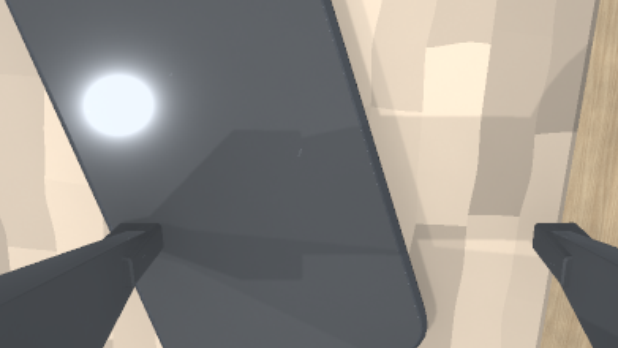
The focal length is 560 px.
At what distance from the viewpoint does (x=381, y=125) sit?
0.451 feet

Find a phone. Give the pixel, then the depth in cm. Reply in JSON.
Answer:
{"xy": [215, 127], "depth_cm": 13.3}

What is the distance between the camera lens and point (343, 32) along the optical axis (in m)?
0.13

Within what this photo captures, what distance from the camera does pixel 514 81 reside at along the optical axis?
0.433 feet

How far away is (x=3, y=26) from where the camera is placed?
0.459 ft

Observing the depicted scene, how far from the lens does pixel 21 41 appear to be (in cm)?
14.0

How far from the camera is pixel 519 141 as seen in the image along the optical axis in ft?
0.44

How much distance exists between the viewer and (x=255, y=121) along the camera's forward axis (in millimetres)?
132

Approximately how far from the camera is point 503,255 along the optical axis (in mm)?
143
